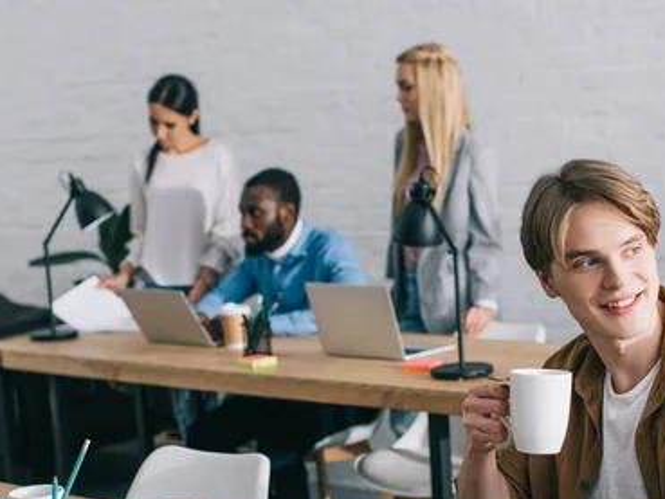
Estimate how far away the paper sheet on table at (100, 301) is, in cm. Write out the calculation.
Opposite edges: (53, 311), (130, 311)
Physical size ≈ 26.5 cm
Apparent size = 130 - 53 = 77 px
Focal length ≈ 1310 px
Depth = focal length · physical size / apparent size = 1310 · 26.5 / 77 = 450.8 cm
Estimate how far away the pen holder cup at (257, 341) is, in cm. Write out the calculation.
Opposite edges: (254, 323), (254, 356)
Physical size ≈ 9.2 cm
Apparent size = 356 - 323 = 33 px
Depth = focal length · physical size / apparent size = 1310 · 9.2 / 33 = 365.2 cm
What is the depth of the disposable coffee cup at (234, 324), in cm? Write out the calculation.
Opposite edges: (236, 303), (230, 349)
Physical size ≈ 14.0 cm
Apparent size = √((236 - 230)² + (349 - 303)²) = 46 px
Depth = focal length · physical size / apparent size = 1310 · 14.0 / 46 = 398.7 cm
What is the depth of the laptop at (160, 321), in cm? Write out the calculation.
Opposite edges: (117, 293), (215, 344)
Physical size ≈ 33.7 cm
Apparent size = √((215 - 117)² + (344 - 293)²) = 110 px
Depth = focal length · physical size / apparent size = 1310 · 33.7 / 110 = 401.3 cm
